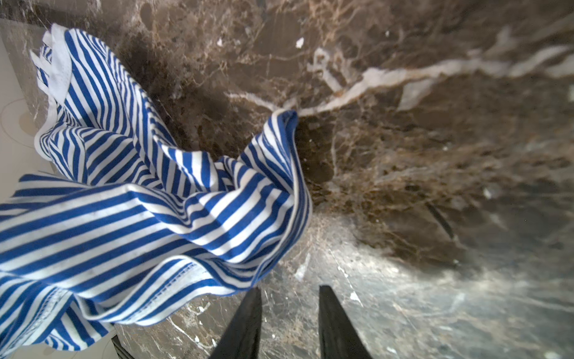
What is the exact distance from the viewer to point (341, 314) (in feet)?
0.247

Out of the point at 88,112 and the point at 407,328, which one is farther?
the point at 88,112

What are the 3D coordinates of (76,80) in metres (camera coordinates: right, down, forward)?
(-0.194, -0.085, 0.194)

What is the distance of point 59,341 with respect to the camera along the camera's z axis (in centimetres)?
10.9

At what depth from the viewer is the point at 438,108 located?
0.254ft

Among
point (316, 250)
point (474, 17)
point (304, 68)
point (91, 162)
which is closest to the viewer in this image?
point (474, 17)

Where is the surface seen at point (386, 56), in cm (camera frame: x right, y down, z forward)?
(3.9, -4.5, 8.2)

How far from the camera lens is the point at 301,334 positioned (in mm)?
149

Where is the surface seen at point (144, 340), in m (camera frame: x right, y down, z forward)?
(-0.258, 0.272, 0.381)

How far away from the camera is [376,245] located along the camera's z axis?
10.3 centimetres

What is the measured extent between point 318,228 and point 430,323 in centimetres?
6.6

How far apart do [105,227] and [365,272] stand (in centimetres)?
12.8

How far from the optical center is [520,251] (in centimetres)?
7.5

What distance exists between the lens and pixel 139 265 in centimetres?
10.1

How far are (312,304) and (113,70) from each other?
0.742 ft

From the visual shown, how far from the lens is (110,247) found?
97mm

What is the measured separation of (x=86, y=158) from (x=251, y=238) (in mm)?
195

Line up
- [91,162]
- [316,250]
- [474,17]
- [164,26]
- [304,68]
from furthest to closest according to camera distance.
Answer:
[91,162] → [164,26] → [316,250] → [304,68] → [474,17]

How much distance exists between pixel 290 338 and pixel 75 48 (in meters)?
0.284

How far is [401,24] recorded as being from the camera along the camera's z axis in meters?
0.077

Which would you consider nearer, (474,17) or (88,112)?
(474,17)

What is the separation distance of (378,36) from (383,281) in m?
0.105

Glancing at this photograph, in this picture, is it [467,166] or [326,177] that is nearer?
[467,166]
